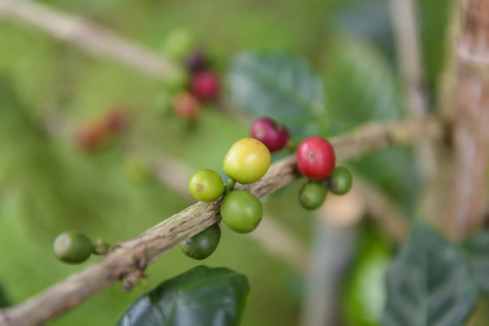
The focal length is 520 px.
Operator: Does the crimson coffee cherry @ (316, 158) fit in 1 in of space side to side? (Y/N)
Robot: Y
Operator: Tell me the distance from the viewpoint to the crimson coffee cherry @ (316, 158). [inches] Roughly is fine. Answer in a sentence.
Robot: In camera coordinates, the crimson coffee cherry @ (316, 158) has a depth of 7 in.
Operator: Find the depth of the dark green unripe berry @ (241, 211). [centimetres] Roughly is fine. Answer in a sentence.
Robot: From the viewpoint of this photo, the dark green unripe berry @ (241, 211) is 15 cm away.
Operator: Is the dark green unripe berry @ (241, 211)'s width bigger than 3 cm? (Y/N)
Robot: N
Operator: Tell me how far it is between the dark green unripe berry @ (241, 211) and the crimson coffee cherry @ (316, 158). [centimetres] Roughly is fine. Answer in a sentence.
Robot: The Euclidean distance from the dark green unripe berry @ (241, 211) to the crimson coffee cherry @ (316, 158) measures 4 cm.
